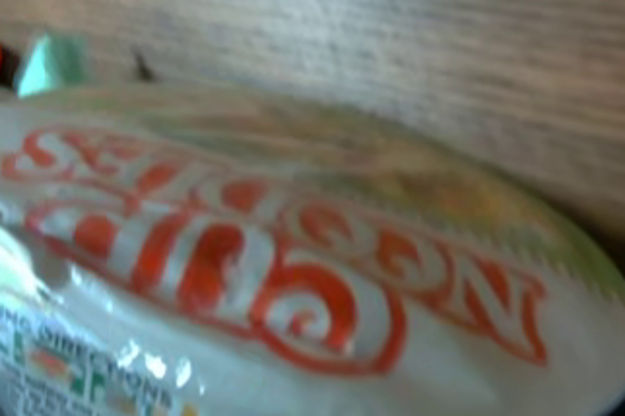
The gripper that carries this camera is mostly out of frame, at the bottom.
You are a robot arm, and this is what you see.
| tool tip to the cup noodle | 2.8 cm |
